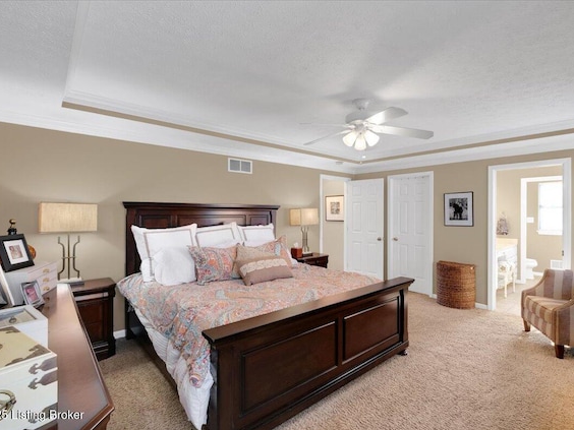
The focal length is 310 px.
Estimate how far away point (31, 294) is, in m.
1.77
